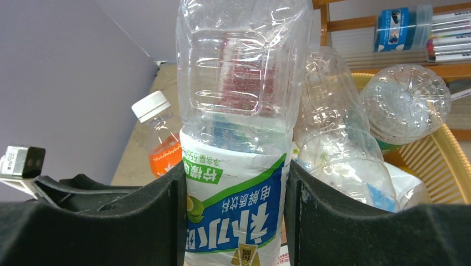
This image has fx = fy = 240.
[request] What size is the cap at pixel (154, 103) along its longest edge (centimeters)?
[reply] Roughly 3 centimeters.
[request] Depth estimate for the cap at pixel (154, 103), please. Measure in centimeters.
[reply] Roughly 21 centimeters.
